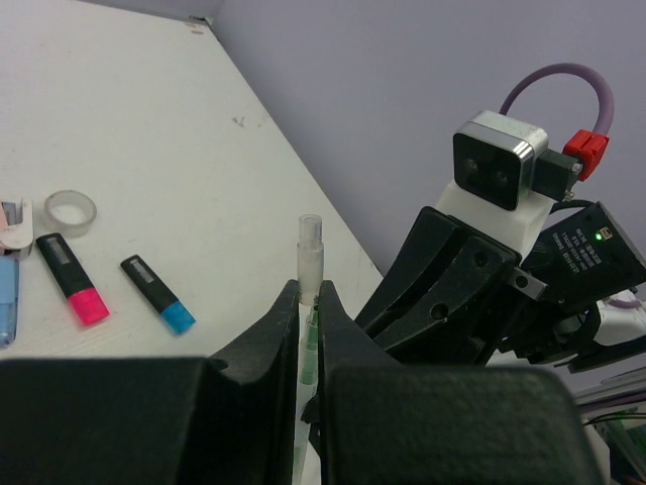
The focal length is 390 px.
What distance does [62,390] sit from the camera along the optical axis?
0.109 feet

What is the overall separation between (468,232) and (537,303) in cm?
11.7

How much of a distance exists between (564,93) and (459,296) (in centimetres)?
52.7

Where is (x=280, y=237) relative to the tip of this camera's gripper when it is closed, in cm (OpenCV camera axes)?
(-7.1, -3.7, 48.9)

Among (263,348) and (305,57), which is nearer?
(263,348)

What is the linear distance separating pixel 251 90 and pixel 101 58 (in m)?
0.289

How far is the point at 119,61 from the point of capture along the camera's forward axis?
0.611 meters

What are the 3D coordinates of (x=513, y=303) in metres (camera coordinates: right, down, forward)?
(0.098, 0.031, 0.209)

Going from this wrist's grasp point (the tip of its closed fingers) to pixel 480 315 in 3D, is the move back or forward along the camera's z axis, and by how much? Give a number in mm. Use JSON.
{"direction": "forward", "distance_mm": 57}

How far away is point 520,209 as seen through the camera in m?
0.209

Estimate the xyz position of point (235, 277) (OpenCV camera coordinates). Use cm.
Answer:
(-12.9, 4.4, 54.1)

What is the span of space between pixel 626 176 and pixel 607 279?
42.2 cm

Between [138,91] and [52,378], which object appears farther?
[138,91]

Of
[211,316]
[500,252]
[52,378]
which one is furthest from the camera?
[211,316]

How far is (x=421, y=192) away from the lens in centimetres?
72.1

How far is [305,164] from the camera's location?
0.836m

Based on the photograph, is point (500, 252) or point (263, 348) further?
point (500, 252)

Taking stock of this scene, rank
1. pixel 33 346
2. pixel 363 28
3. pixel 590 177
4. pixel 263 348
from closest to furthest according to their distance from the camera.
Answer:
pixel 263 348, pixel 33 346, pixel 590 177, pixel 363 28

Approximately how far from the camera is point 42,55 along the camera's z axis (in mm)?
526

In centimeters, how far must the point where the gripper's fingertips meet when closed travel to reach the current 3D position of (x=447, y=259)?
9.8

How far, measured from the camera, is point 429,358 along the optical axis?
0.211 m

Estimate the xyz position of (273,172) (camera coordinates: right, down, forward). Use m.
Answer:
(-0.102, -0.132, 0.713)

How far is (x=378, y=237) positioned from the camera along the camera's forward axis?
2.600ft

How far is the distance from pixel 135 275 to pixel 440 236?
361mm

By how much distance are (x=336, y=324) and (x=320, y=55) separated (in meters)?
0.763

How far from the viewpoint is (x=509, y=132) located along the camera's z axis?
195mm

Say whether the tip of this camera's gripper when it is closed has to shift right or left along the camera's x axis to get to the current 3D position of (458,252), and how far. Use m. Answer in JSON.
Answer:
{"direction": "right", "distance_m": 0.078}
